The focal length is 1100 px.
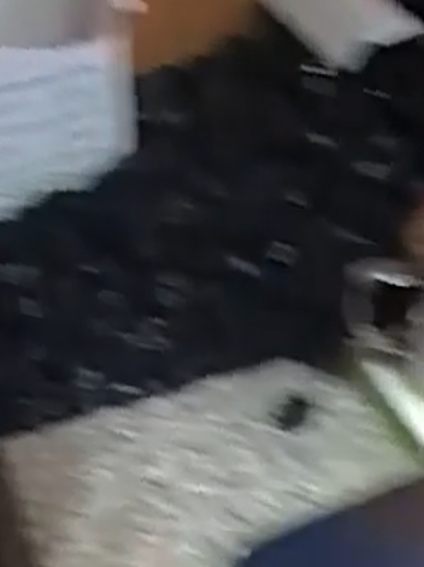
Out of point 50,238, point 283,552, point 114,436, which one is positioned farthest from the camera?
point 50,238

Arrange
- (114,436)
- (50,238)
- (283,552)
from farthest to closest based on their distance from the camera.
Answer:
(50,238), (114,436), (283,552)

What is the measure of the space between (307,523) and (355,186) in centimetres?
18.7

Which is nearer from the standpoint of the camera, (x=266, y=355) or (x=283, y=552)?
(x=283, y=552)

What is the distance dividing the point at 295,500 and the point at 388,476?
0.142 feet

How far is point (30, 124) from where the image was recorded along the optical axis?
58.4cm

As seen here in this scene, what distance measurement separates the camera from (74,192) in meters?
0.610

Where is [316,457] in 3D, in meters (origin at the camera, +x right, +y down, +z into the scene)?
(0.049, 0.081, 0.511)

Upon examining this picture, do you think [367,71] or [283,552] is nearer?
[283,552]

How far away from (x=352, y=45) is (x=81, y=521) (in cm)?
32.4

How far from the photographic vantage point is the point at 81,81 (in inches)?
22.83

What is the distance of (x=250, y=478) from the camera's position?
50.3 cm

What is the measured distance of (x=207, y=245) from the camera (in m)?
0.560

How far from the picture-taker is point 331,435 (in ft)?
1.710

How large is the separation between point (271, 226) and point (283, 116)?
95 millimetres

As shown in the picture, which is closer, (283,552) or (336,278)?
(283,552)

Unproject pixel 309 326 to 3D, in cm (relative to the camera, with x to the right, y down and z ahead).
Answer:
(4.9, 2.2, 55.1)

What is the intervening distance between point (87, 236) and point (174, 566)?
0.187 metres

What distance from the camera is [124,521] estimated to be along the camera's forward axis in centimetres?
49.1

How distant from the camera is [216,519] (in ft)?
1.601

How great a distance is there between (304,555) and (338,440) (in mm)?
70

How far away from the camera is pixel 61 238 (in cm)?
58.6

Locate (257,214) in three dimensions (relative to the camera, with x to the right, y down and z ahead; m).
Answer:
(0.023, -0.035, 0.560)
